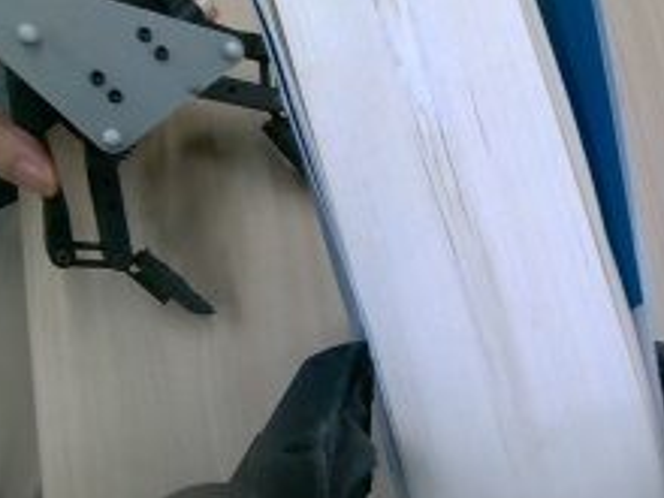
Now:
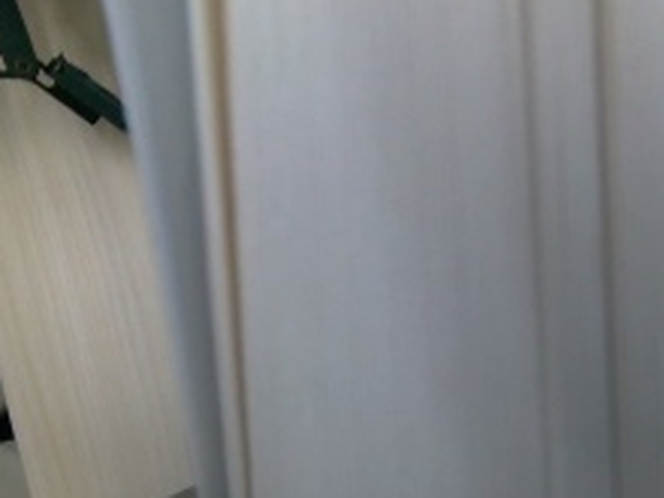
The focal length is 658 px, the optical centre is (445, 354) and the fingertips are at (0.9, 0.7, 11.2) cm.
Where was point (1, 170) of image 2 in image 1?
[74, 332]
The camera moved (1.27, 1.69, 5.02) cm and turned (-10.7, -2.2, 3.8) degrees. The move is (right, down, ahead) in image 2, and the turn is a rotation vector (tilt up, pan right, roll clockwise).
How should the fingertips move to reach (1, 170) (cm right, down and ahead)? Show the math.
Match in image 1: (74, 332)
Lens distortion: small
Corrected for the turn = (74, 332) rotated by (10.7, 2.2, -3.8) degrees = (95, 233)
Disparity in x = 95 − 1 = 94 px
Pixels from centre = 95 − 445 = -350 px
Depth = (focal length × move right − pixels from centre × move ahead) ÷ disparity = (658 × 1.27 − (-350) × 5.02) ÷ 94 = (835.66 − (-1757)) ÷ 94 = 2592.66 ÷ 94 = 27.6 cm
Right of the camera ≈ -18.8 cm
Down from the camera ≈ -7.8 cm
From the fingertips = (right, down, depth) − fingertips = (-18.8, -7.8, 27.6) − (0.9, 0.7, 11.2) = (-19.7, -8.5, 16.4) cm
Would the fingertips close on that exact spot? no
